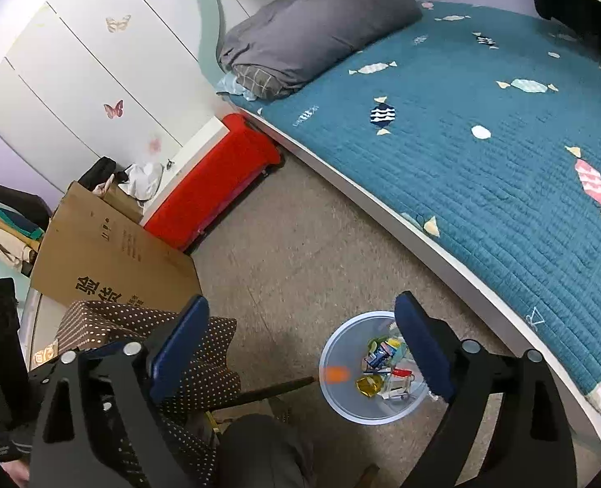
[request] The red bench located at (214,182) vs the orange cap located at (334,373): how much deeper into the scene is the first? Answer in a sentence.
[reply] The red bench located at (214,182) is 0.673 m farther back.
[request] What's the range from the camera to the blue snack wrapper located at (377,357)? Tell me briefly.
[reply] Around 0.654 m.
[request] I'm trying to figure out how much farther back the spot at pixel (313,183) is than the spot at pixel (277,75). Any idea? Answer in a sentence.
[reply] That's about 0.443 m.
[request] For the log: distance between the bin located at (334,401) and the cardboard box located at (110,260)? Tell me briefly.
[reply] Looks like 0.958 m.
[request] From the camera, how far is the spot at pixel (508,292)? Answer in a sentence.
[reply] It's about 0.260 m away.
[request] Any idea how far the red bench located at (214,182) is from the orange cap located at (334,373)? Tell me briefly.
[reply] Approximately 1.051 m.
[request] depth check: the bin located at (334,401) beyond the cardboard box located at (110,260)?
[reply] Nope
